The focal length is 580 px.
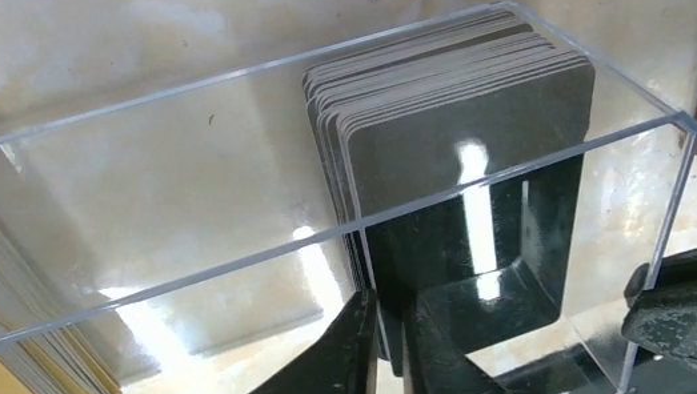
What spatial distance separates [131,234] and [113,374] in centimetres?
5.7

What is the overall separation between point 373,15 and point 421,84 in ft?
0.087

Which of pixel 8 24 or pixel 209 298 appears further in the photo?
pixel 209 298

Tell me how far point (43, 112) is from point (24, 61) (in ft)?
0.038

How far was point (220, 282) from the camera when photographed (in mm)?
172

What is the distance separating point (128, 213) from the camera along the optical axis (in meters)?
0.150

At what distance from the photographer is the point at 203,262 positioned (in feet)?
0.545

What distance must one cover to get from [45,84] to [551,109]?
0.347ft

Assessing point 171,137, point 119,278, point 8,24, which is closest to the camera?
point 8,24

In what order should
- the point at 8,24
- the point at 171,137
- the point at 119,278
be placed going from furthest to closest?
the point at 119,278 → the point at 171,137 → the point at 8,24

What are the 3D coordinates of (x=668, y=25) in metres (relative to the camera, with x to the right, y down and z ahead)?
(0.091, -0.049, 0.160)

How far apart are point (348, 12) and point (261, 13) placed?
2.0cm

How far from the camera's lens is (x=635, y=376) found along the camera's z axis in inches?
11.11

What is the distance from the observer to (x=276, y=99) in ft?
0.468

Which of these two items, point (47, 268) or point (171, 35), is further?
point (47, 268)

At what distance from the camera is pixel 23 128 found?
13.1cm

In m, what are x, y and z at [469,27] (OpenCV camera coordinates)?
(0.029, -0.040, 0.138)

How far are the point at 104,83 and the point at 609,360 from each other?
0.462 ft

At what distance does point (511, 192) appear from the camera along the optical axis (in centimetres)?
12.9

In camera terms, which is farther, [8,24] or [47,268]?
[47,268]

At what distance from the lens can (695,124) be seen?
9.6cm

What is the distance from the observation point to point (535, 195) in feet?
0.428

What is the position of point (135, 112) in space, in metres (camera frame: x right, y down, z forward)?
(-0.048, -0.019, 0.135)
